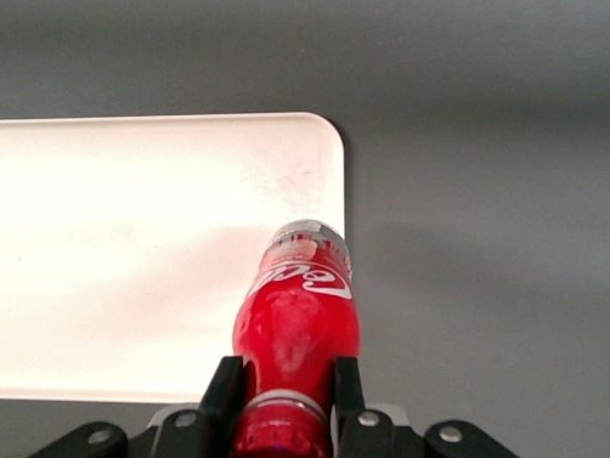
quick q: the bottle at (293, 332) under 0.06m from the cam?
No.

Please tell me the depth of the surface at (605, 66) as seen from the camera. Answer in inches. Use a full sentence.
In camera coordinates, the surface at (605, 66) has a depth of 14.8in.

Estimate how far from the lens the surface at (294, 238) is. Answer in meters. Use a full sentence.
From the viewpoint of this photo, the surface at (294, 238) is 0.234m away.

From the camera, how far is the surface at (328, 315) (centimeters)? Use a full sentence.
The surface at (328, 315) sits 16.1cm from the camera.

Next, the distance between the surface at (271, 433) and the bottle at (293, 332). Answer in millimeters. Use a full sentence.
The estimated distance from the bottle at (293, 332) to the surface at (271, 433) is 39mm.

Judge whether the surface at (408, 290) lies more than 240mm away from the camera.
Yes.

